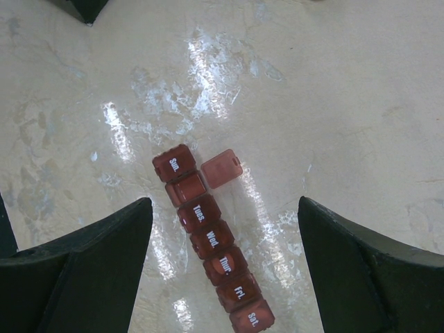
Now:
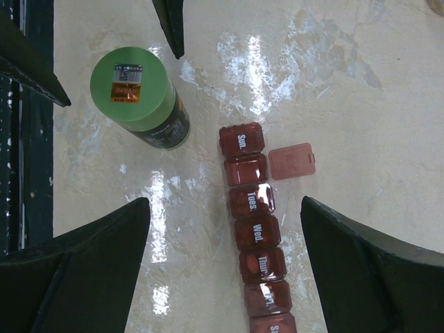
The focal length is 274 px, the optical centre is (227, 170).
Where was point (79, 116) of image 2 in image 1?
[25, 186]
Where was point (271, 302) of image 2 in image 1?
[242, 294]
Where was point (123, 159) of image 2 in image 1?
[78, 212]
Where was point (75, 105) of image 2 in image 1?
[18, 178]
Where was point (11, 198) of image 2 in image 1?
out of view
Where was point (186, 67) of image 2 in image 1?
[108, 112]
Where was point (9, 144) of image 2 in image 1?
out of view
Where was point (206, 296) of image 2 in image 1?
[189, 307]
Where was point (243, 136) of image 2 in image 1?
[174, 159]
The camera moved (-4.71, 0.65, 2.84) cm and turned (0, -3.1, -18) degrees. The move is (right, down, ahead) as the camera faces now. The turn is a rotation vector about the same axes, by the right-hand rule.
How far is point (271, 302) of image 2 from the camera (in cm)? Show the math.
In image 1: (242, 294)
Lens distortion: small
With the camera's turn undone = (242, 294) rotated by (0, 3.1, 18) degrees = (218, 295)
Parallax in x = 218 − 271 = -53 px
Pixels from centre = 218 − 227 = -9 px
Depth = (focal length × move right − pixels from centre × move ahead) ÷ parallax = (274 × (-4.71) − (-9) × 2.84) ÷ (-53) = (-1290.54 − (-25.56)) ÷ (-53) = -1264.98 ÷ (-53) = 23.9 cm
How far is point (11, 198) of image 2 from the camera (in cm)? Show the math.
In image 1: out of view, so can't triangulate
Depth ≈ 26.7 cm
